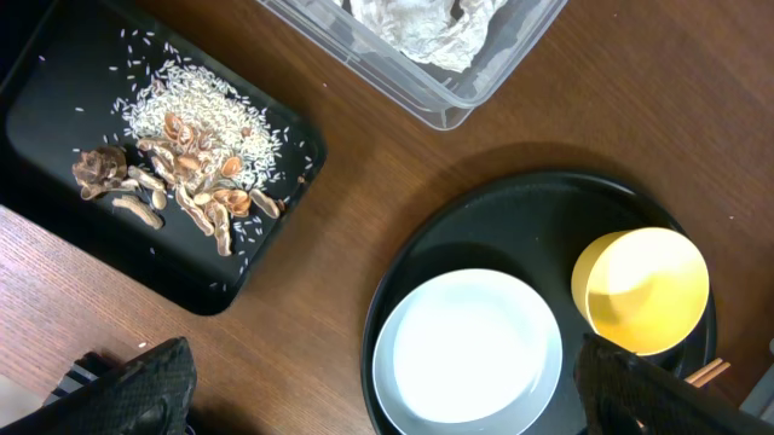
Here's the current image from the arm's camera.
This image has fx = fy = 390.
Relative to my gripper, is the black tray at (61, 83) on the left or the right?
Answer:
For the black tray at (61, 83), it's left.
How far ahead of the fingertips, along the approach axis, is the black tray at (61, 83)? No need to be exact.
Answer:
It's 27 cm.
